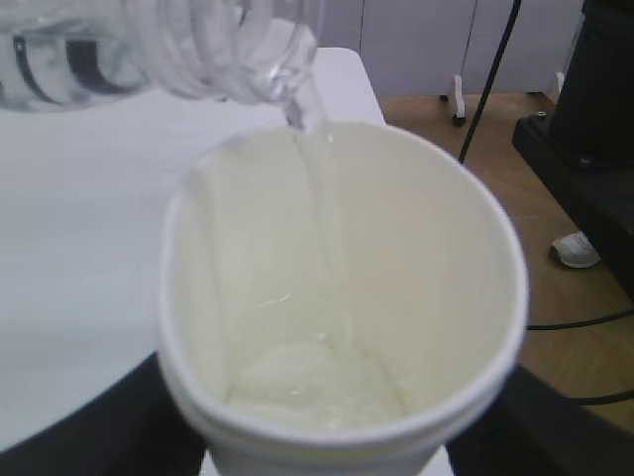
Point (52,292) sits 31 centimetres from the camera.
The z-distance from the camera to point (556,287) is 139 centimetres.
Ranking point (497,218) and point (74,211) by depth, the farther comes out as point (74,211).
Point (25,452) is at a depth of 6 centimetres.
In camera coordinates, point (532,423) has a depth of 7 centimetres.
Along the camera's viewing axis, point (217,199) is 11 centimetres out.
